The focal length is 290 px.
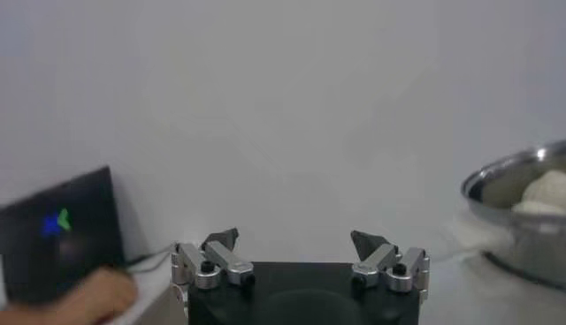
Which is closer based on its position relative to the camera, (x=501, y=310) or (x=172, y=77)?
(x=501, y=310)

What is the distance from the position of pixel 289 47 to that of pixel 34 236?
0.812 meters

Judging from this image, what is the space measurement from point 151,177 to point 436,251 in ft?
2.285

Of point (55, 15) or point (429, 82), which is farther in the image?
point (55, 15)

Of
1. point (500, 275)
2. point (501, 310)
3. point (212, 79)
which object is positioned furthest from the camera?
point (212, 79)

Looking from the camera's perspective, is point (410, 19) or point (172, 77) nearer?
point (410, 19)

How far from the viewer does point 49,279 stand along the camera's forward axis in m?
0.734

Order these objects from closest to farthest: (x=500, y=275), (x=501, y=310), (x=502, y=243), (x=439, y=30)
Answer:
(x=502, y=243)
(x=500, y=275)
(x=501, y=310)
(x=439, y=30)

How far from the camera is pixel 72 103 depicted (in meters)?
0.748

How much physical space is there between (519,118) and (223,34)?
0.656 meters

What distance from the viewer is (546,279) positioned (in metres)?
0.274

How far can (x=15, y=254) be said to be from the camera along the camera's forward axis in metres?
0.763

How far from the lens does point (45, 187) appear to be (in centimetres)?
78.9

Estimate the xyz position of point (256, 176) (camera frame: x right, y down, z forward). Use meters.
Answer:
(-0.065, 0.029, 0.688)

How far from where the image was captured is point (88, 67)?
0.731 m

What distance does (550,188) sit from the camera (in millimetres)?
376

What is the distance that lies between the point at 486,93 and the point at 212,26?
61.1cm

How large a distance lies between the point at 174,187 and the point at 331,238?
40.3 centimetres

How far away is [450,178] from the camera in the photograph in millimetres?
617

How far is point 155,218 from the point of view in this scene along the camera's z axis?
746 mm

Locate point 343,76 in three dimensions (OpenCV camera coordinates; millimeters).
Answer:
(129, -190, 633)

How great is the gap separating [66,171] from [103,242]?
0.231 m

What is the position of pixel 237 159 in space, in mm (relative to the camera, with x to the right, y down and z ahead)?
(-111, -10, 692)
